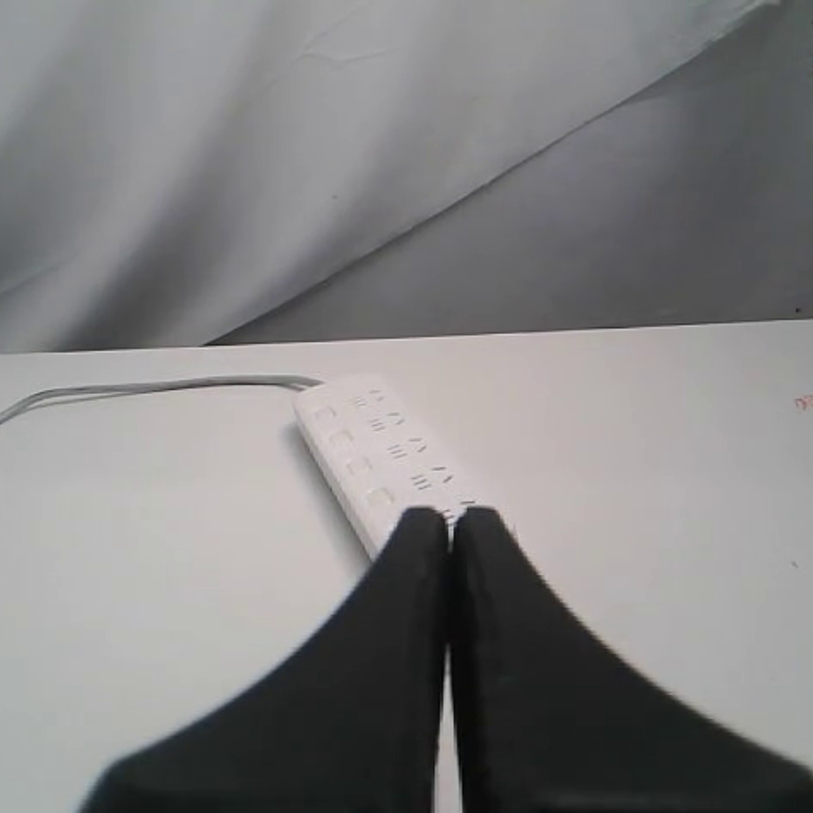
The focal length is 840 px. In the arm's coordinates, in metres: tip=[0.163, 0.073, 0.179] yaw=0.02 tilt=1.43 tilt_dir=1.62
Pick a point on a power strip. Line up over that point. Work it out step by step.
Power strip: pixel (373, 445)
Going straight down, the gripper lands: below the picture
Error right in the picture: about -0.074 m
Error up in the picture: about 0.357 m
Picture right, in the arm's axes = (cos(yaw), sin(yaw)) = (cos(0.02), sin(0.02)) = (1.000, 0.020)
Picture up, in the arm's axes = (-sin(yaw), cos(yaw)) = (-0.020, 1.000)
Move = error right * picture right + error up * picture up = -0.074 * (1.000, 0.020) + 0.357 * (-0.020, 1.000) = (-0.081, 0.356) m
Goal = tip + move = (0.163, 0.073) + (-0.081, 0.356) = (0.082, 0.429) m
Length of the move = sqrt((-0.081)^2 + 0.356^2) = 0.365 m
Lined up before the move (within 0.02 m)? 0.365 >= 0.02, so no
